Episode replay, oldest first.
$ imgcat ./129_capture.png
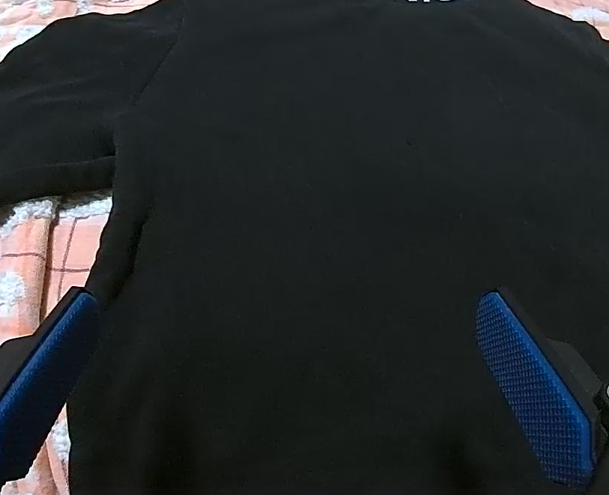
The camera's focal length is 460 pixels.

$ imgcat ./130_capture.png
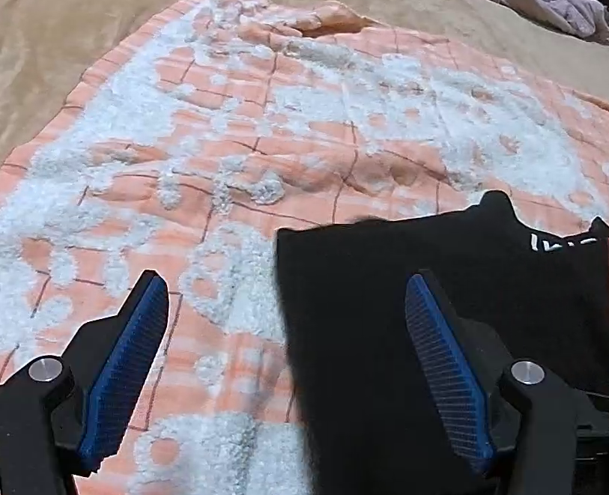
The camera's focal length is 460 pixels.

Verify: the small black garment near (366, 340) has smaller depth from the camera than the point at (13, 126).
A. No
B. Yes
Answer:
B.
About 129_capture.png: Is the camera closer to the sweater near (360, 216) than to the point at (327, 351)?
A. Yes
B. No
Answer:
B.
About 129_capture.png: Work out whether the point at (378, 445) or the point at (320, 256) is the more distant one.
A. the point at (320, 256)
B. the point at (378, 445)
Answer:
A.
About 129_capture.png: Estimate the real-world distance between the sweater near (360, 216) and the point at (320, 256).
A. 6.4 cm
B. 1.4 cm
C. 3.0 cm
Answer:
C.
